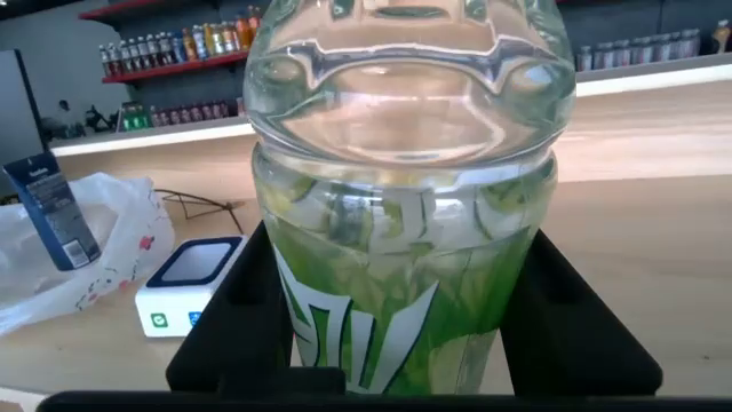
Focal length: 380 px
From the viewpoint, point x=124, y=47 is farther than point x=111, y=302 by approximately 66.1 inches.
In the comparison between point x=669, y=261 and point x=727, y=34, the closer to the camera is point x=669, y=261.
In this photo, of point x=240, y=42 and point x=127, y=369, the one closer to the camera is point x=127, y=369.
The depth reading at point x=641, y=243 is 17.9 inches.
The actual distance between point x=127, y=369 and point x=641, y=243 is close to 23.4 inches.
